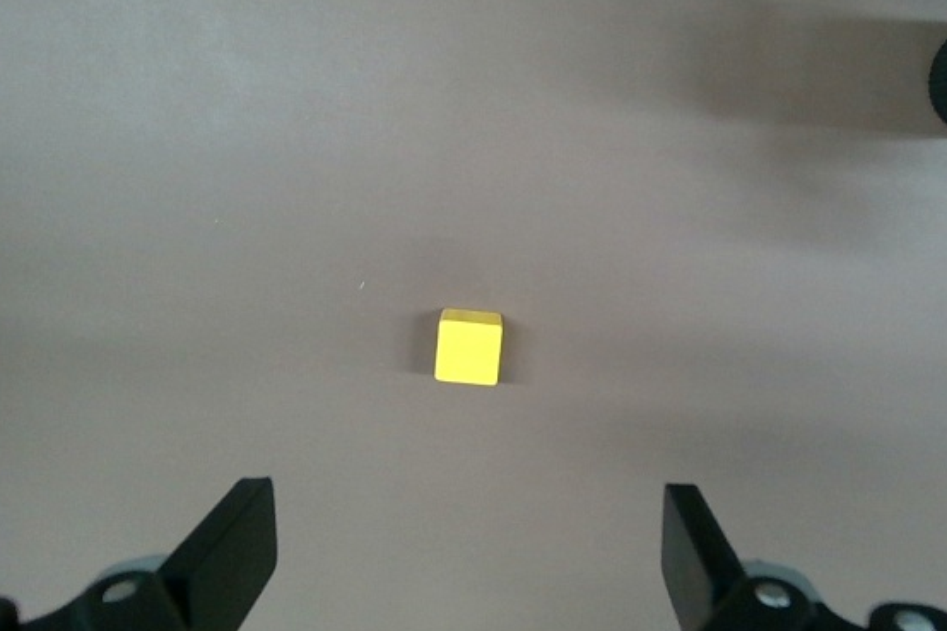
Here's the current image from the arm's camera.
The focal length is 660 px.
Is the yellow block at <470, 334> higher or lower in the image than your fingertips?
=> higher
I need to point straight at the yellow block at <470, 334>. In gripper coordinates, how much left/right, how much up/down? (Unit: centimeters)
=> left: 2.3, down: 4.0
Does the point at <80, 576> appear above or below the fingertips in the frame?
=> below
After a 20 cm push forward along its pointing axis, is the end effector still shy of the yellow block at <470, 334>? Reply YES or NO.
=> YES
